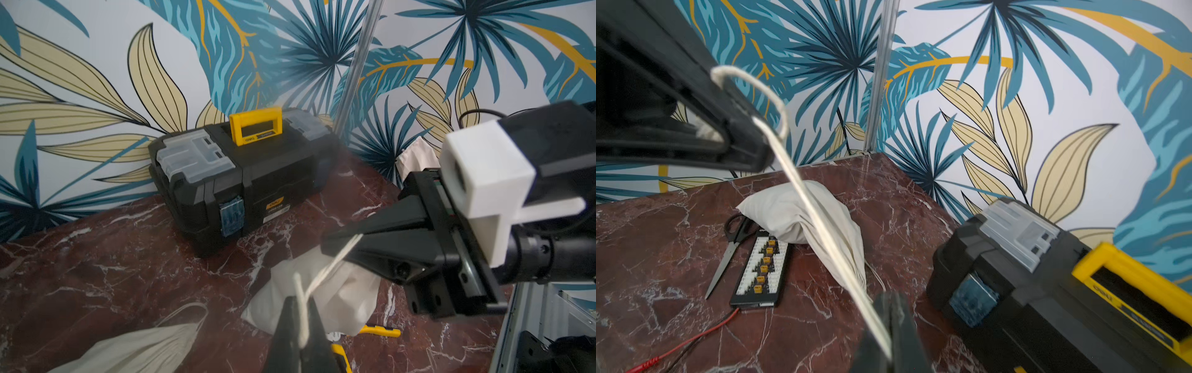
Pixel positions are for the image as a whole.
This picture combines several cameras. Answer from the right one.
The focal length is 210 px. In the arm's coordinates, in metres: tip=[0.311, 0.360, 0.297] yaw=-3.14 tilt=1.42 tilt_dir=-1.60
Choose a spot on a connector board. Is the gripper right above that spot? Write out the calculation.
Connector board: pixel (762, 268)
Spot straight below the gripper: (889, 303)
Error right in the picture ≈ -0.169 m
Error up in the picture ≈ 0.167 m
Picture right, in the arm's axes = (cos(yaw), sin(yaw)) = (cos(-3.14), sin(-3.14)) = (-1.000, -0.002)
Picture up, in the arm's axes = (-sin(yaw), cos(yaw)) = (0.002, -1.000)
Move = error right × picture right + error up × picture up = -0.169 × (-1.000, -0.002) + 0.167 × (0.002, -1.000) = (0.169, -0.167) m
Goal = tip + move = (0.311, 0.360) + (0.169, -0.167) = (0.480, 0.193) m
Distance to move = √(0.169² + (-0.167)²) = 0.238 m
Lined up (within 0.02 m)? 0.238 ≥ 0.02, so no
